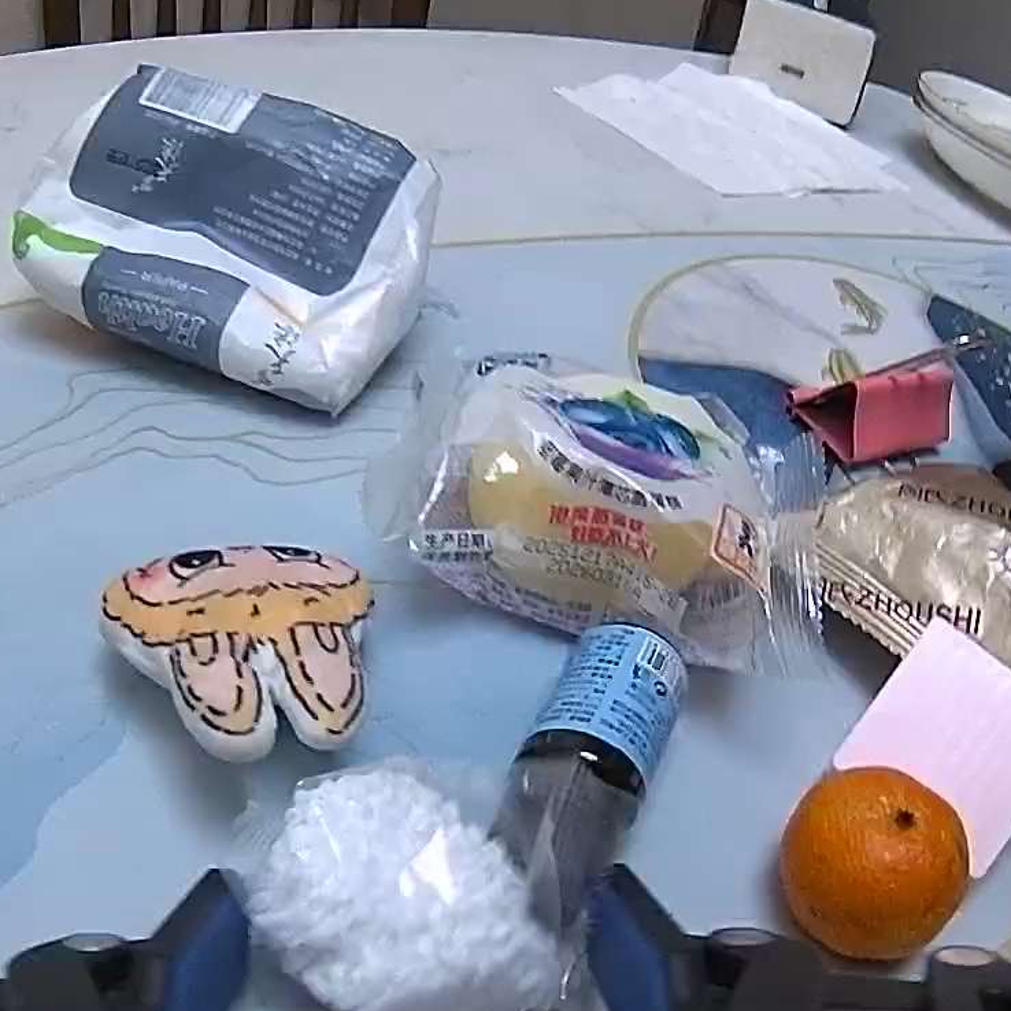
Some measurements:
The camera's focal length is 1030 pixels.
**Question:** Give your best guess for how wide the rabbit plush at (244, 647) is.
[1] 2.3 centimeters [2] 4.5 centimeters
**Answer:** [2] 4.5 centimeters

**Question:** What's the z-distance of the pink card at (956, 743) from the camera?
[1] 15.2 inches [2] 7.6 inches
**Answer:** [2] 7.6 inches

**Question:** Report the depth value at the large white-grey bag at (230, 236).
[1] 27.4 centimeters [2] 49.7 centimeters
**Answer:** [1] 27.4 centimeters

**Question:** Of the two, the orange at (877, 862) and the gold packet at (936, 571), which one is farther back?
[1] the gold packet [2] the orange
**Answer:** [1] the gold packet

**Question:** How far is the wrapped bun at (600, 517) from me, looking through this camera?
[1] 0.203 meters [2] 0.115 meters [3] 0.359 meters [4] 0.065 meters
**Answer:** [1] 0.203 meters

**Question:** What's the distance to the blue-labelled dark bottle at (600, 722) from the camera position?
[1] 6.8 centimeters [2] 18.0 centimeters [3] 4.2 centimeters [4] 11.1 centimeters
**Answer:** [2] 18.0 centimeters

